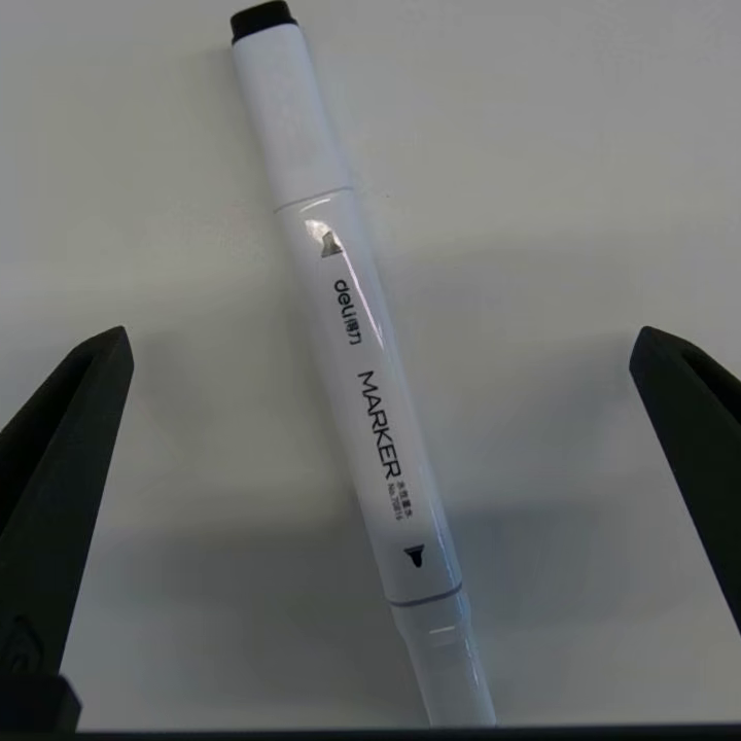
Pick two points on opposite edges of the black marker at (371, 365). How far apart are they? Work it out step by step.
Real size ≈ 1.6 cm
Opposite edges: (322, 379), (402, 357)
Size in the image = √((402 - 322)² + (379 - 357)²) = 83 px
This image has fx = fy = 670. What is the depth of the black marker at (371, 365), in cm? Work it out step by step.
Depth = focal length × real size / size in the image = 670 × 1.6 / 83 = 12.9 cm
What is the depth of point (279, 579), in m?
0.15
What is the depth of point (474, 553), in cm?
14.4
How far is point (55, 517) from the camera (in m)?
0.08
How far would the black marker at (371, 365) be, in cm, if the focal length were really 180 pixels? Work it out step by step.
Depth = focal length × real size / size in the image = 180 × 1.6 / 83 = 3.5 cm
